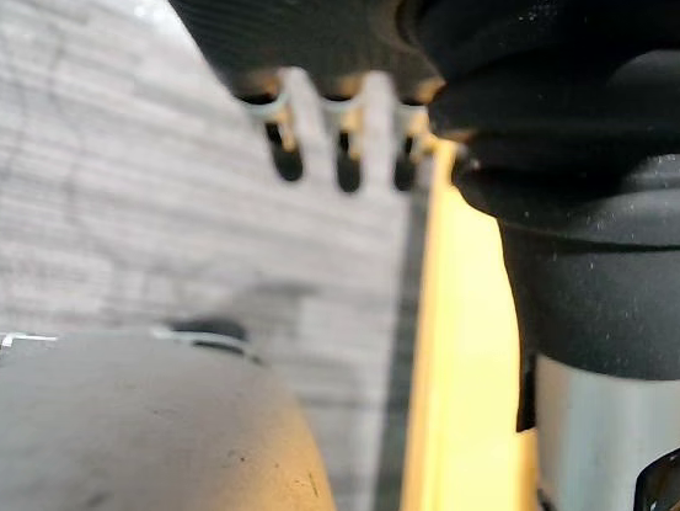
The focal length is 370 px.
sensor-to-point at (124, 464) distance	115 mm.
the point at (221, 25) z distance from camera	83 mm.
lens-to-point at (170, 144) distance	576 mm.
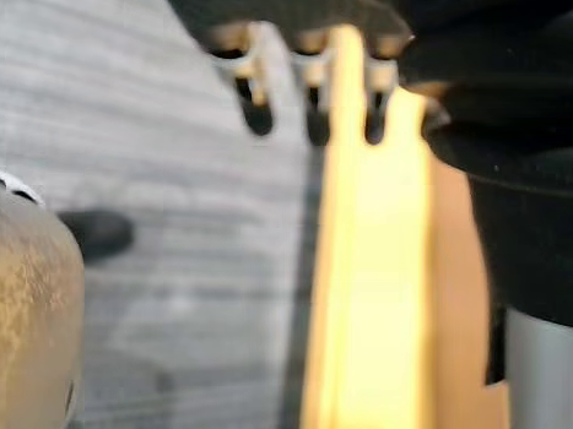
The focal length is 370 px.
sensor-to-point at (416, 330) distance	468 mm.
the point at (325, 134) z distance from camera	182 mm.
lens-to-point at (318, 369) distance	456 mm.
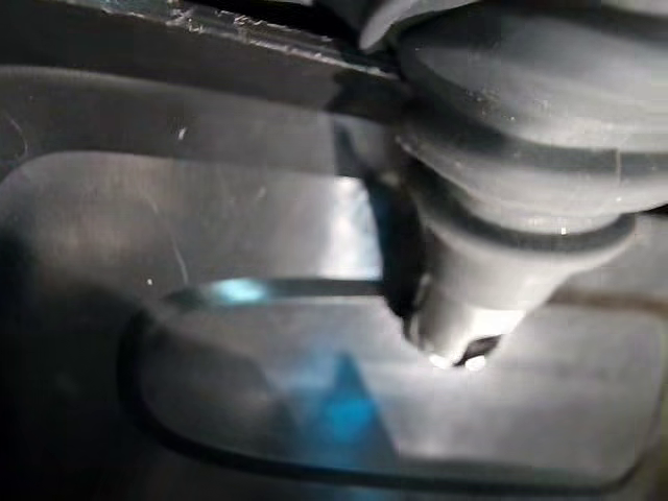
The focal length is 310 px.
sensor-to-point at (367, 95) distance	89 mm.
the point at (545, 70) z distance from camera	58 mm.
